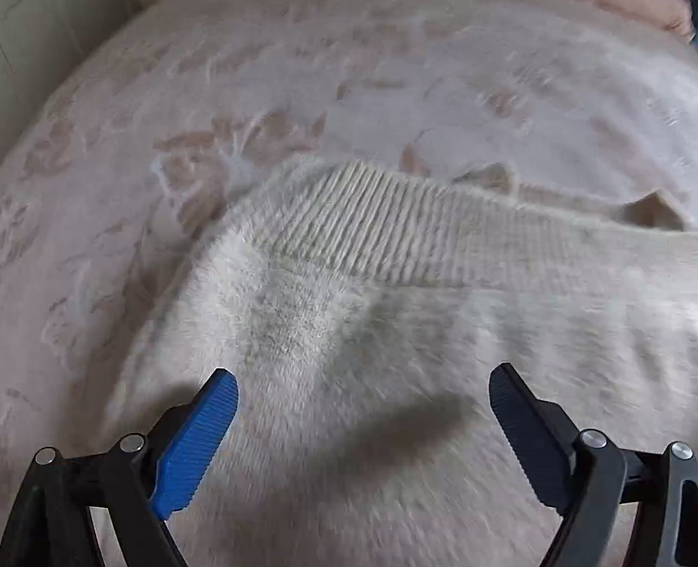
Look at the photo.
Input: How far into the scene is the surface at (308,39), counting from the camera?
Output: ~0.322 m.
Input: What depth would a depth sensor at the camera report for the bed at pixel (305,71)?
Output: ~0.285 m.
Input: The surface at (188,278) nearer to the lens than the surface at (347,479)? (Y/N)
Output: N.
